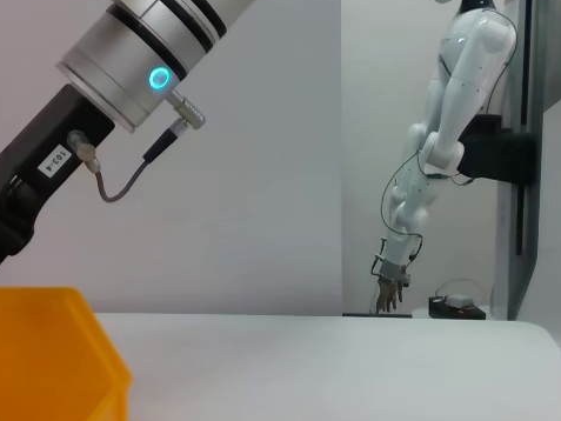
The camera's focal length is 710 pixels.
The spot at column 67, row 318 appears at a camera distance of 0.46 meters.
The scene depth at the spot at column 447, row 279 is 2.26 meters.
The distance between the lens and the spot at column 69, row 140 is 0.41 meters.
